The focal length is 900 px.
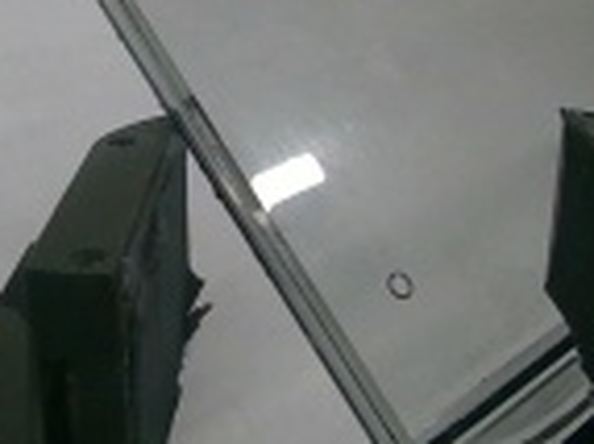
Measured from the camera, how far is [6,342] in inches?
2.72

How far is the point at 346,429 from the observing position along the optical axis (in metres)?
0.14

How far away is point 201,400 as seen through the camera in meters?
0.13

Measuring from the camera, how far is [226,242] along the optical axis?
138 mm

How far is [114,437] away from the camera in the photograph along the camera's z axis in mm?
76

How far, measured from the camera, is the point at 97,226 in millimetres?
79

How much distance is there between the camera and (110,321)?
0.07 metres

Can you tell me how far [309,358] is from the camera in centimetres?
13.7

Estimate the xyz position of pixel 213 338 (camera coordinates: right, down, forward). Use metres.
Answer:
(-0.012, 0.017, 0.135)

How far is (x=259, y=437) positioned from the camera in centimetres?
13.0
